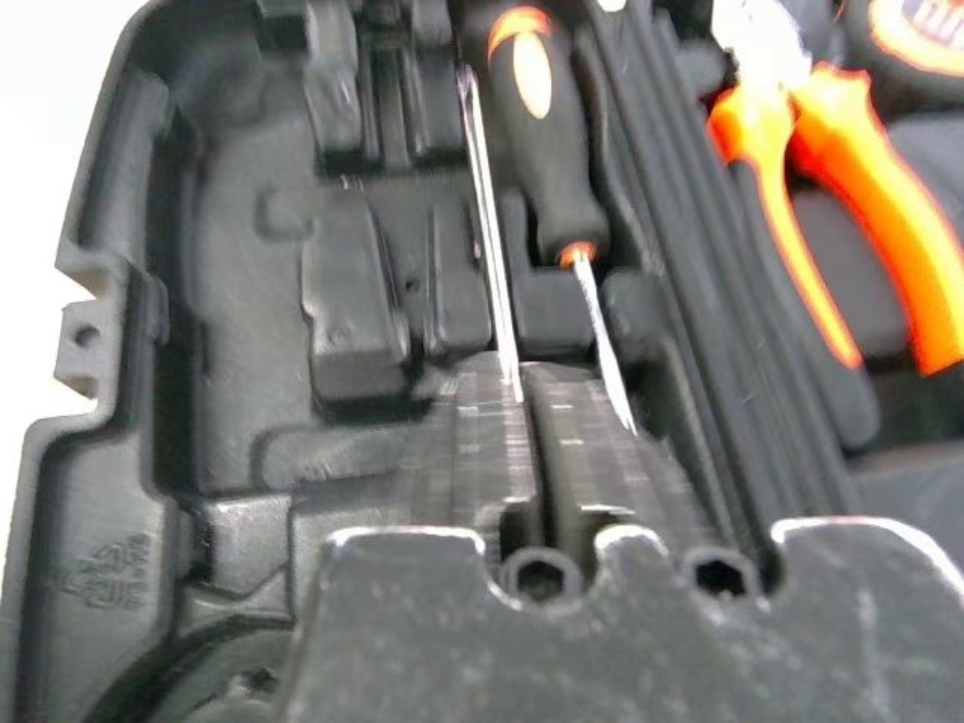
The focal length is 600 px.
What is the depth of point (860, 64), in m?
0.173
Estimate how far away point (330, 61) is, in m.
0.170
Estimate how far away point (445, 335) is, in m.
0.135
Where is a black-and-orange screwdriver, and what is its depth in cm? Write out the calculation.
Pixel: (530, 74)
Opposite edges: (538, 230), (603, 212)
Size in the image = sqrt((603 - 538)**2 + (230 - 212)**2) = 67 px
True size ~ 1.8 cm
Distance from the camera = focal length * true size / size in the image = 600 * 1.8 / 67 = 16.1 cm
